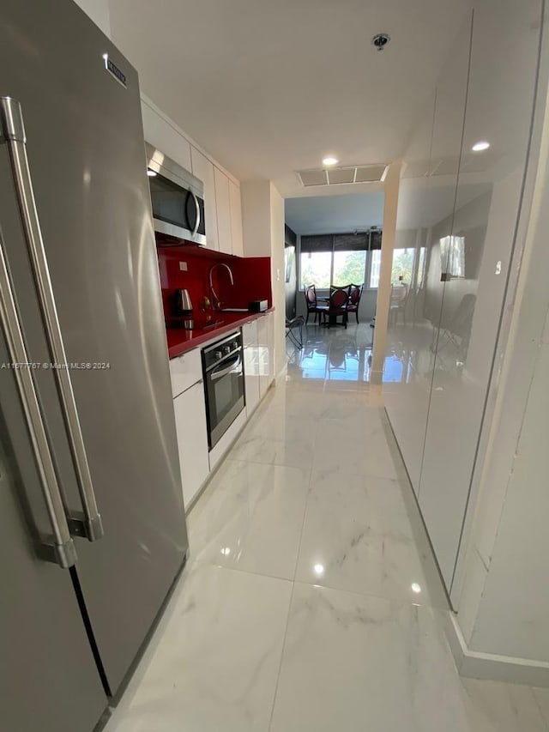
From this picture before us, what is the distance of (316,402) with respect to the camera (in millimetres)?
3096

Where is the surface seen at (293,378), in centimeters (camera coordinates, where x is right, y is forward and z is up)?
(25, 383, -15)

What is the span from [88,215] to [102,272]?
134 mm

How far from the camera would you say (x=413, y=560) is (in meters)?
1.36

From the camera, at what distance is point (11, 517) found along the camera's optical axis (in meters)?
0.58

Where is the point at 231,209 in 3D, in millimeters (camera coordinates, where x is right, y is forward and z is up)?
(-414, 2850, 1492)

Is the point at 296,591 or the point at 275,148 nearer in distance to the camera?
the point at 296,591

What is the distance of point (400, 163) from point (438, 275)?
76.5 inches

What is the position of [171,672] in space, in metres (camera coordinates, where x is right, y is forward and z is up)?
(-0.34, 0.99, -1.01)

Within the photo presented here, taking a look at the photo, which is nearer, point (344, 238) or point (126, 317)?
point (126, 317)

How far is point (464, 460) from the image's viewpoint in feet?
3.34

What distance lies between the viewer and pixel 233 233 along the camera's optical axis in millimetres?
2916

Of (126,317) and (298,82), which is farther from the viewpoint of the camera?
(298,82)

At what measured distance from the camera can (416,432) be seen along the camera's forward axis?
1.65m

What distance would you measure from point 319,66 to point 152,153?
927mm

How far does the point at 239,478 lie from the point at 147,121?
2.12 m

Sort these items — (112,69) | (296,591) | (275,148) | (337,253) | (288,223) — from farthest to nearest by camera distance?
(337,253)
(288,223)
(275,148)
(296,591)
(112,69)

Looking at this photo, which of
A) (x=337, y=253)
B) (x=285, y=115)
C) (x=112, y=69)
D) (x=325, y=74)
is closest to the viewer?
(x=112, y=69)

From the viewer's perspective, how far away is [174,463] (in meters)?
1.21

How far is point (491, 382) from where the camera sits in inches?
33.7

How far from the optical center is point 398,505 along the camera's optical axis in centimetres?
169

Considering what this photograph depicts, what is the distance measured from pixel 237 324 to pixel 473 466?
5.22 feet

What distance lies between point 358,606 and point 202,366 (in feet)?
4.26
